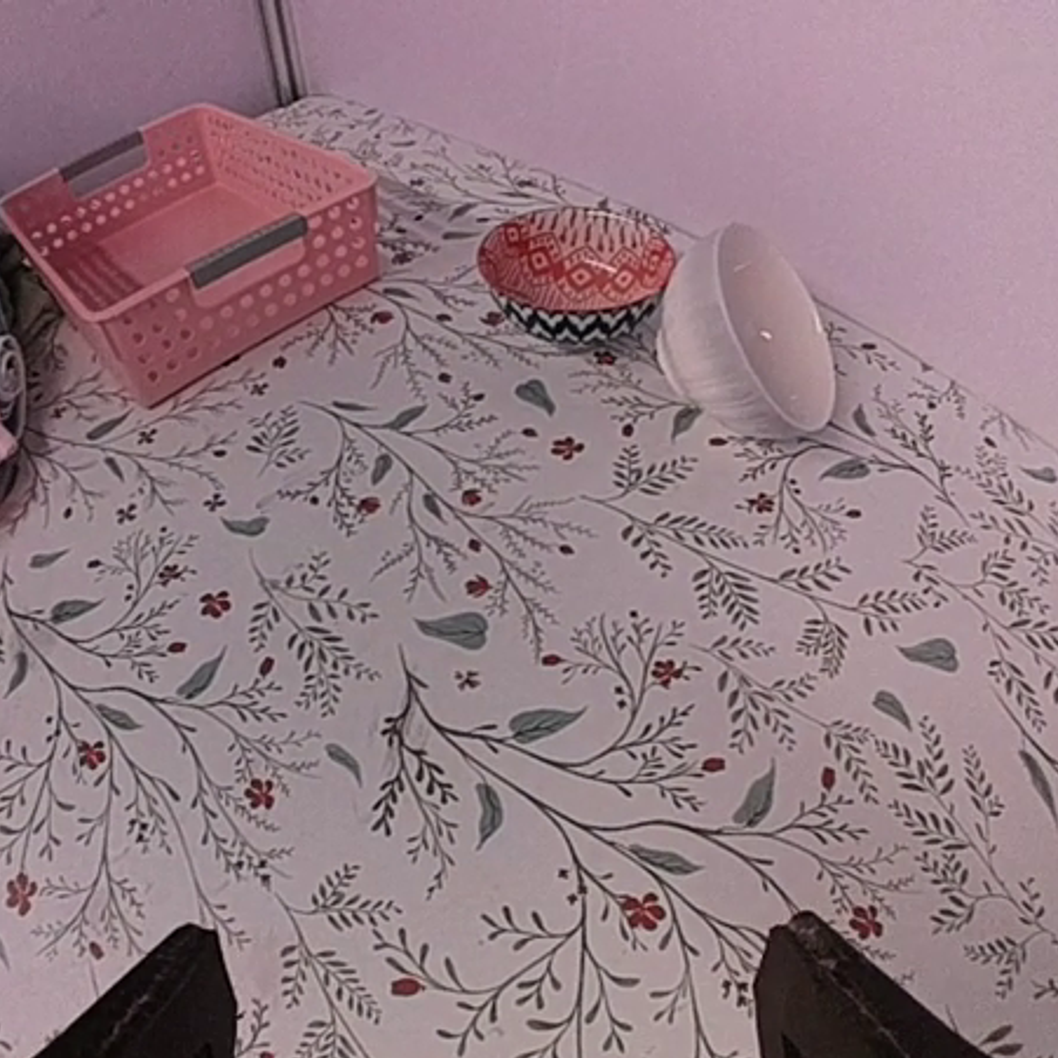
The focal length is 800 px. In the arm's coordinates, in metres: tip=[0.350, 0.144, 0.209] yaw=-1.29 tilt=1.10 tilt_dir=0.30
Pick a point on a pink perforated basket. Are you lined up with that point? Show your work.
Pink perforated basket: pixel (233, 259)
Spot straight below the gripper: (518, 1044)
Offset right in the image ≈ -0.151 m
Offset up in the image ≈ 0.388 m
Image right, in the arm's axes = (cos(yaw), sin(yaw)) = (cos(-1.29), sin(-1.29)) = (0.277, -0.961)
Image up, in the arm's axes = (-sin(yaw), cos(yaw)) = (0.961, 0.277)
Move = offset right × image right + offset up × image up = -0.151 × (0.277, -0.961) + 0.388 × (0.961, 0.277) = (0.331, 0.253) m
Goal = tip + move = (0.350, 0.144) + (0.331, 0.253) = (0.681, 0.397) m
Length of the move = √(0.331² + 0.253²) = 0.417 m
Lined up (within 0.02 m)? 0.417 ≥ 0.02, so no
